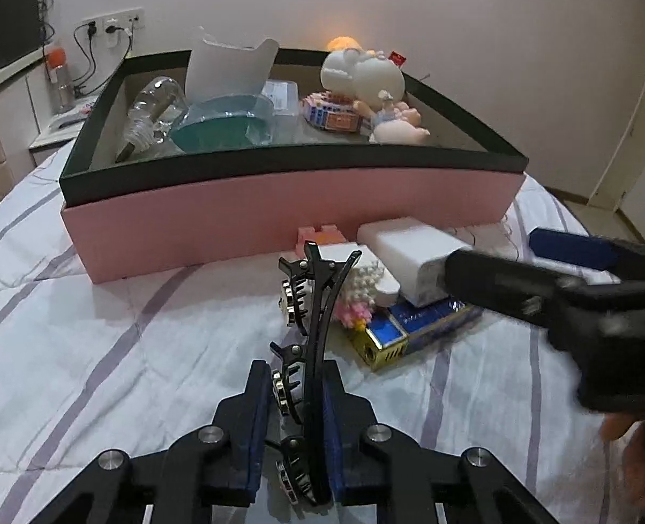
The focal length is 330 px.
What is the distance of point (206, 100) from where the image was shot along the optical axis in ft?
0.559

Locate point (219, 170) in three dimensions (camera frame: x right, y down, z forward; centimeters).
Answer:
(-4.0, -3.7, 12.4)

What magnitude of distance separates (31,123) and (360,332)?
1217 millimetres

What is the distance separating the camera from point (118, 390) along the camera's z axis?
10.0 cm

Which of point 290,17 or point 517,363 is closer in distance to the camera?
point 517,363

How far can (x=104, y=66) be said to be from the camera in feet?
2.934

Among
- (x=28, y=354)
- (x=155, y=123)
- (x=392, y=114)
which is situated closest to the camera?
(x=28, y=354)

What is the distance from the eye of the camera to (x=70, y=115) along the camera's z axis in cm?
80.0

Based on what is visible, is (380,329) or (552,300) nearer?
(552,300)

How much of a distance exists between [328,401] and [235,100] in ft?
0.527

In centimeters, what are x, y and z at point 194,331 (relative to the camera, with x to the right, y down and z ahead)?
(-5.2, 2.8, 12.6)

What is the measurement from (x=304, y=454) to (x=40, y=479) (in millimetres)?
99

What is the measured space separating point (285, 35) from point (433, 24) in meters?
0.662

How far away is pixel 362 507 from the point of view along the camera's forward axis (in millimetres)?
90

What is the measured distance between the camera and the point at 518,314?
0.086 m

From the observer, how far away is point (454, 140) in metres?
0.264

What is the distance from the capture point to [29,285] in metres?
0.118

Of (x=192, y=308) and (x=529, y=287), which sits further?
(x=192, y=308)

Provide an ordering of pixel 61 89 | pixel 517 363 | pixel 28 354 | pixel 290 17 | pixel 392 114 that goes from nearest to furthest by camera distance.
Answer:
1. pixel 28 354
2. pixel 517 363
3. pixel 392 114
4. pixel 61 89
5. pixel 290 17

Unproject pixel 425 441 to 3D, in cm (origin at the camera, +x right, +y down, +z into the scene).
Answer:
(4.2, 6.9, 11.1)

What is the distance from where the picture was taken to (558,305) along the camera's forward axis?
7.2 centimetres

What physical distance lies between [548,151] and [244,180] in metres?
2.503
